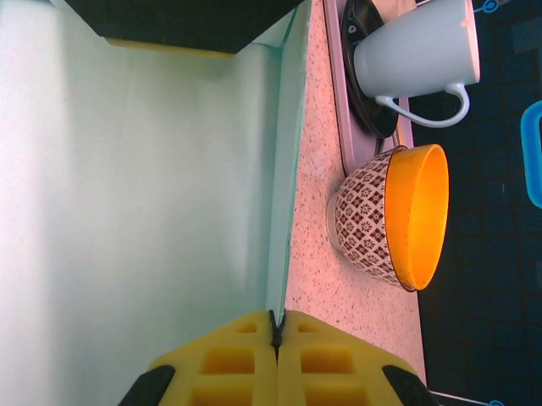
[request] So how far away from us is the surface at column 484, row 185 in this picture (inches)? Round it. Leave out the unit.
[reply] 17
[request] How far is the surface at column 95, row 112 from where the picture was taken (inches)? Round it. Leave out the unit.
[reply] 5
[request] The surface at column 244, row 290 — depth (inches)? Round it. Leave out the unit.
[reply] 8
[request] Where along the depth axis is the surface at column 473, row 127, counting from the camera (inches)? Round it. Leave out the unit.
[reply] 17
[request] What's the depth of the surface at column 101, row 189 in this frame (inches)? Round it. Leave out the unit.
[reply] 5
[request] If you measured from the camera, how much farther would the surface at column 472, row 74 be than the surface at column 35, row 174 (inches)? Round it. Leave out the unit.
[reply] 7
